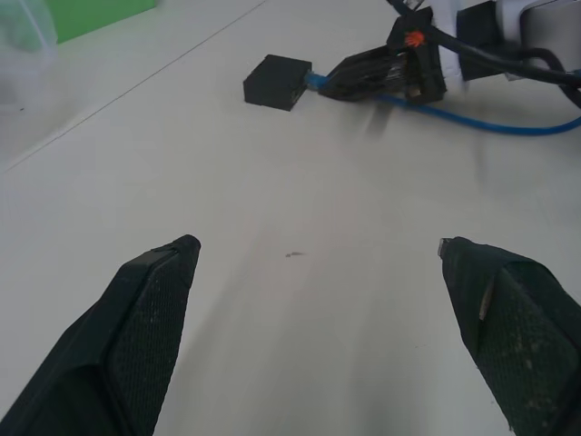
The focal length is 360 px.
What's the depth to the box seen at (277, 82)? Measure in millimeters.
307 mm.
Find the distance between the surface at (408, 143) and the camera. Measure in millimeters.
268 mm.
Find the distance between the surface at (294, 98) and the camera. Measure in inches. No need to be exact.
12 in.
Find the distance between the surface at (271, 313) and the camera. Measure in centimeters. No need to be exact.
18 cm.
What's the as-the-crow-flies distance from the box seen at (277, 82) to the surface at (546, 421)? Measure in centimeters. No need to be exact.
30 cm.
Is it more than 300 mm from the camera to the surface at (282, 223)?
No.
